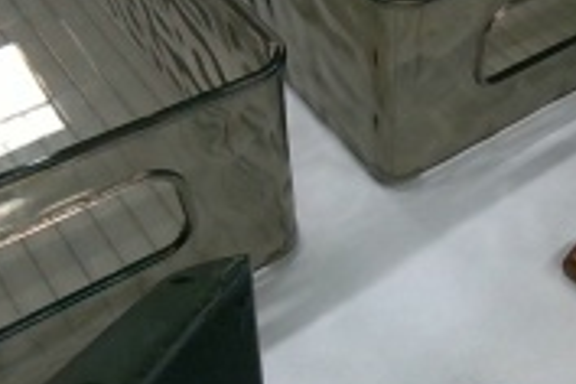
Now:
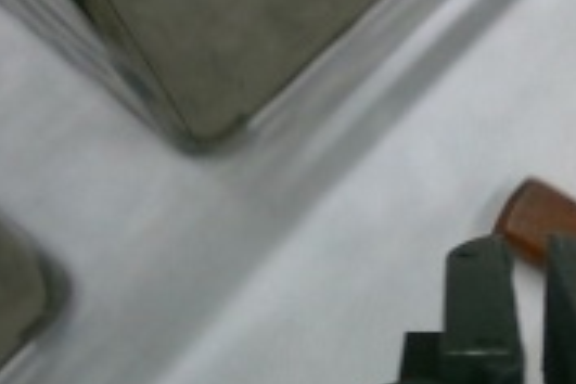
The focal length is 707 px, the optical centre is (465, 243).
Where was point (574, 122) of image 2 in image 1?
out of view
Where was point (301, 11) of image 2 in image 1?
[472, 112]
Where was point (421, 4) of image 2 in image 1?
[537, 131]
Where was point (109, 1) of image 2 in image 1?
[391, 75]
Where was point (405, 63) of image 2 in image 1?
[522, 161]
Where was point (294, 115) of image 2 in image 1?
[449, 176]
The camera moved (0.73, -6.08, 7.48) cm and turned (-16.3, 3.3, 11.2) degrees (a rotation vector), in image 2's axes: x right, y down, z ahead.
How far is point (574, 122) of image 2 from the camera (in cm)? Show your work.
Same point in image 1: out of view, so can't triangulate
Depth ≈ 16.1 cm
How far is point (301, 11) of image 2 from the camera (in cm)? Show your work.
Same point in image 1: (472, 112)
Lens distortion: small
With the camera's turn undone = (472, 112) rotated by (16.3, -3.3, -11.2) degrees = (381, -108)
Disparity in y = -108 - 11 = -119 px
Pixels from centre = -108 - 243 = -351 px
Depth = (focal length · move down - pixels from centre · move ahead) / disparity = (707 · (-6.08) - (-351) · 7.48) / (-119) = (-4298.56 - (-2625.48)) / (-119) = -1673.08 / (-119) = 14.1 cm
